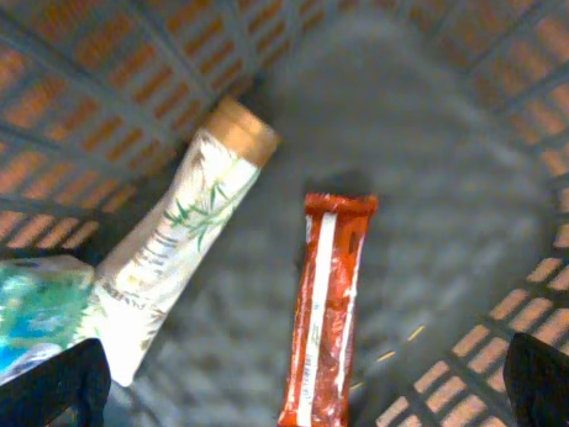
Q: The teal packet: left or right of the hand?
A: Left.
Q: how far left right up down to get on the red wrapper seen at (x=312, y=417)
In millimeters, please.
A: Right 3 mm; down 169 mm.
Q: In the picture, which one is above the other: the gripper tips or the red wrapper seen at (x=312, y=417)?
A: The gripper tips.
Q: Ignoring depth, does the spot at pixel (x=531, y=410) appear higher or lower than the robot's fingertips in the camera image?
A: Lower.
